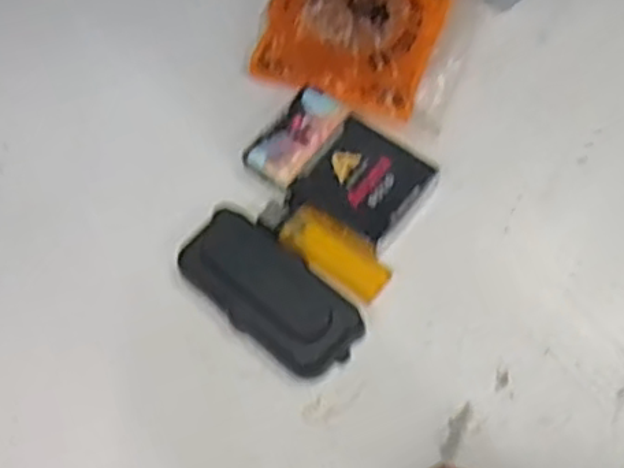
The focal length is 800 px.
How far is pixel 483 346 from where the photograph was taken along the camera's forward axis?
426mm

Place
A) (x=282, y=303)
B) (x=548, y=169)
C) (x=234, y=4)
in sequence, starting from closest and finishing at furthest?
(x=282, y=303) < (x=548, y=169) < (x=234, y=4)

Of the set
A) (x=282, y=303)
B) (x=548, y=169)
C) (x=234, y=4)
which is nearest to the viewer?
(x=282, y=303)

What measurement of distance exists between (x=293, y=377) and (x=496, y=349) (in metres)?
0.11

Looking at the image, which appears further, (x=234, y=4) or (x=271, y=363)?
(x=234, y=4)

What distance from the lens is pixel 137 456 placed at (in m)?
0.41

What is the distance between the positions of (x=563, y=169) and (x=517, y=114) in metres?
0.04

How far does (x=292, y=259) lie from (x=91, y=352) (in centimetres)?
12.2

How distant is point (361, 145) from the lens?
0.46 metres

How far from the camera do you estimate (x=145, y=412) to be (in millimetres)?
423

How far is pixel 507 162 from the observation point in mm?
467

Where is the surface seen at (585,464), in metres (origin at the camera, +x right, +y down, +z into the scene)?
(0.139, 0.117, 0.395)

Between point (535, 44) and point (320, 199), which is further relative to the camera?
point (535, 44)

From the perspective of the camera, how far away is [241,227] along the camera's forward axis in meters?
0.45

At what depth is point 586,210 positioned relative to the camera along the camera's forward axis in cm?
45.7

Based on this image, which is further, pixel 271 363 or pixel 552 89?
pixel 552 89

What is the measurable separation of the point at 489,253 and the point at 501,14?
15.7 centimetres

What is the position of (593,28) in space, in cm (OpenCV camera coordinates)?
(17.5, -12.8, 50.7)

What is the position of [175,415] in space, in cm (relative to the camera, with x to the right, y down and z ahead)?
(-7.3, 9.7, 42.1)

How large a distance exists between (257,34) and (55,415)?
0.26 metres

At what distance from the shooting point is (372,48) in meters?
0.48

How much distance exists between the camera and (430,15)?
19.49 inches

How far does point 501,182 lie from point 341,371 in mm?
144
